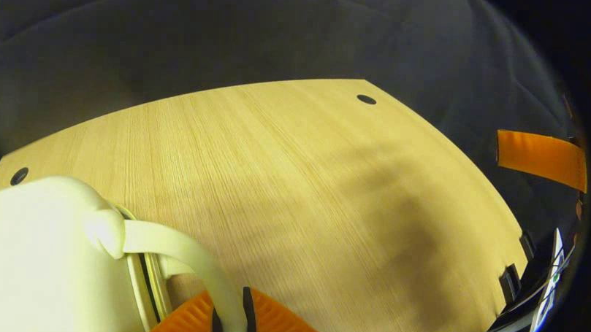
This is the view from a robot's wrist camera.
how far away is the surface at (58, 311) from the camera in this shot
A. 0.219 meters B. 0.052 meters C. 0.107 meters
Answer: B
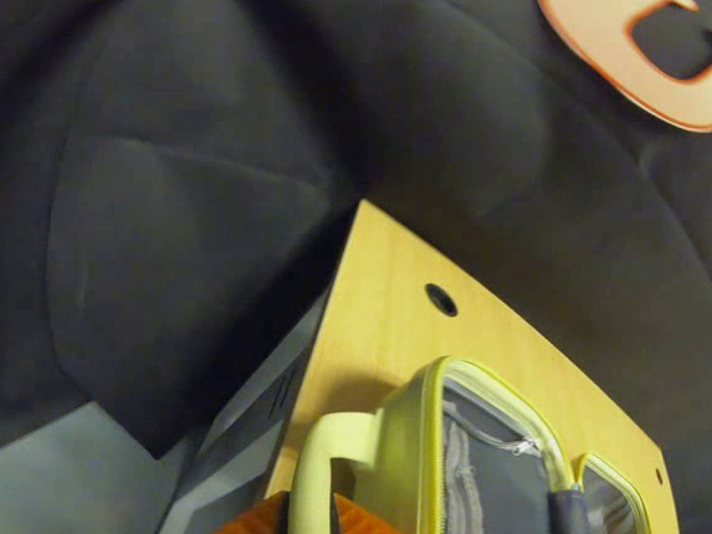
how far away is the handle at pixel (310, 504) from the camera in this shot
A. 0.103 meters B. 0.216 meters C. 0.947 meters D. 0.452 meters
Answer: A
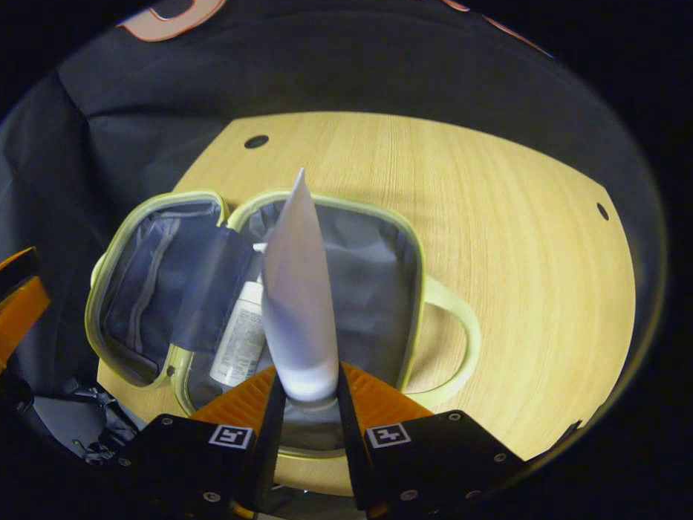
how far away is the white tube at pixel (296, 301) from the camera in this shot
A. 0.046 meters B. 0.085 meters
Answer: B
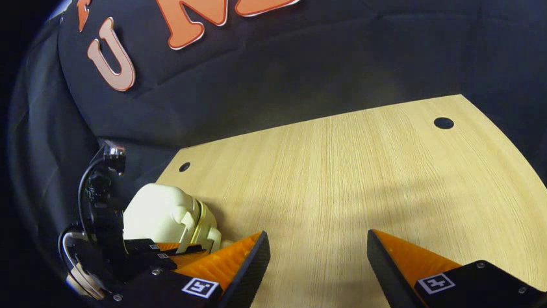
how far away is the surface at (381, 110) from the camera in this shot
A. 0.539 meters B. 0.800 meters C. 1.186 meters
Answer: A
